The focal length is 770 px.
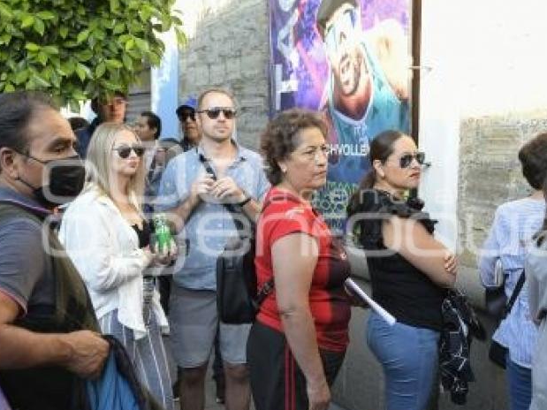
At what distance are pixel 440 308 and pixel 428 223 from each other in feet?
1.28

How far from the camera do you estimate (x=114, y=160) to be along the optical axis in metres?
3.91

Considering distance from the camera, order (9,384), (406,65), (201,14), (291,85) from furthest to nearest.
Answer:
(201,14) > (291,85) > (406,65) > (9,384)

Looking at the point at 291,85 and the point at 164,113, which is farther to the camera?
the point at 164,113

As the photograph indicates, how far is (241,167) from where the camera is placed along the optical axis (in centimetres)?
455

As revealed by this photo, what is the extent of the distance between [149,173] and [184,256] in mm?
2097

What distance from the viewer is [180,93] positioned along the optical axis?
10.3 meters

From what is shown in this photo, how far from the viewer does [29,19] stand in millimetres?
3938

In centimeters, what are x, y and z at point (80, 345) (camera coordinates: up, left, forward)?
(-39, 54, 217)

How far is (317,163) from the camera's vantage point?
3.21 metres

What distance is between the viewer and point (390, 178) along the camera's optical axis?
3.59 meters

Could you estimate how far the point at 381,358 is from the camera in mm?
3509

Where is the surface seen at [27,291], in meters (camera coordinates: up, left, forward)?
(-0.23, 0.65, 2.06)

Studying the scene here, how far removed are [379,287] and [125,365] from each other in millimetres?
1582

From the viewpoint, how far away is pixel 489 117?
4.40m

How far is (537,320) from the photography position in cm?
284

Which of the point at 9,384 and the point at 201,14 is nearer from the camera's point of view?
the point at 9,384

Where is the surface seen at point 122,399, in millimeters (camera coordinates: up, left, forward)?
(-555, 430, 2213)

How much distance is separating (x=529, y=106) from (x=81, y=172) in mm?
2577

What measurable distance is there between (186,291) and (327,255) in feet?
5.24

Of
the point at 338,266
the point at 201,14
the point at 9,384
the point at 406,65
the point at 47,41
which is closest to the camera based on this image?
the point at 9,384

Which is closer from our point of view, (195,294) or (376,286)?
(376,286)

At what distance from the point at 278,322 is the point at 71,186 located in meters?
1.04
